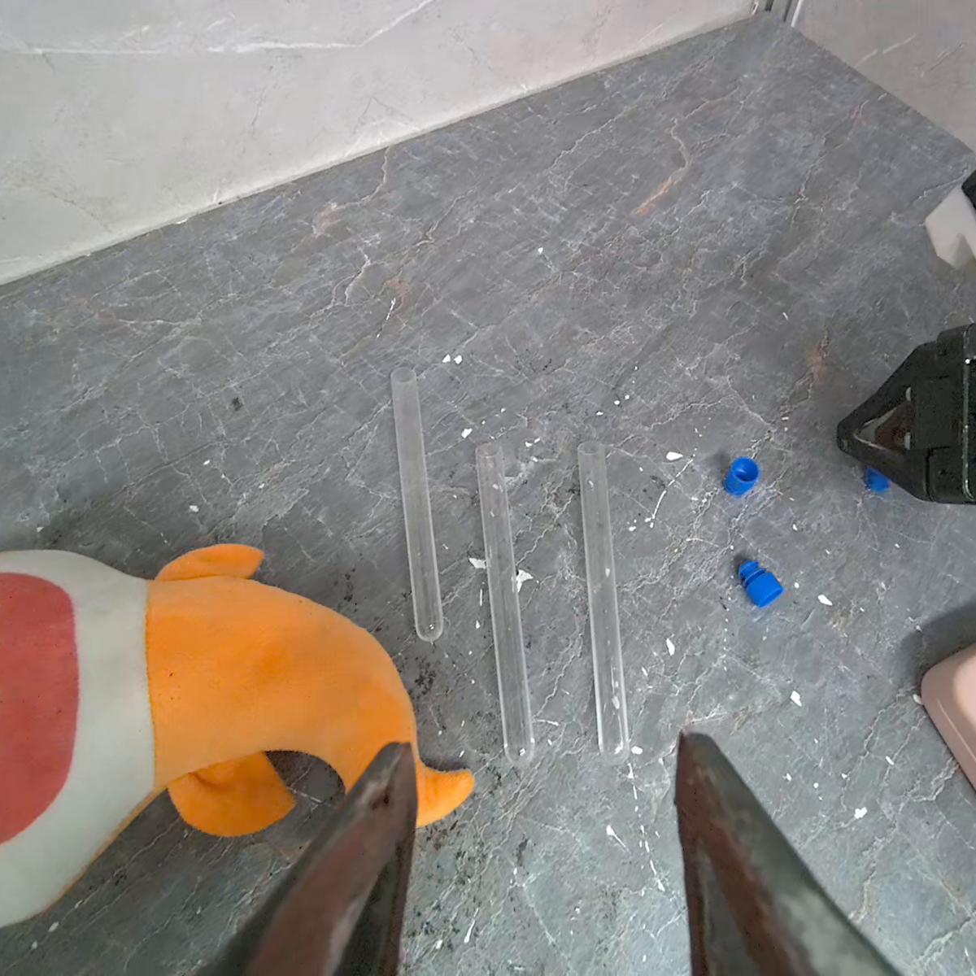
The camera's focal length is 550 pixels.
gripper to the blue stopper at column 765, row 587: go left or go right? right
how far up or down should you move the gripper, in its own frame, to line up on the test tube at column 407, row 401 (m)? down by 0.030
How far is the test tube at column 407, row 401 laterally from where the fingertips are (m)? left by 0.083
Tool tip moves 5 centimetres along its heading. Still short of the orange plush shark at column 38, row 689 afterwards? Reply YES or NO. YES.
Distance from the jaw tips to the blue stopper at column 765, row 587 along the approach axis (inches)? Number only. 6.0
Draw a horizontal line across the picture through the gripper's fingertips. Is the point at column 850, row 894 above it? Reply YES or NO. NO.
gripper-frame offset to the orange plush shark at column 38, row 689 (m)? left by 0.169 / down by 0.056 / forward by 0.068
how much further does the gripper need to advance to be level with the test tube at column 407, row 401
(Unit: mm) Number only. 252
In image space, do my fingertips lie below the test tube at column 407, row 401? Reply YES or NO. YES.
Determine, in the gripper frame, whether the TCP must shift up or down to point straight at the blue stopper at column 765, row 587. down
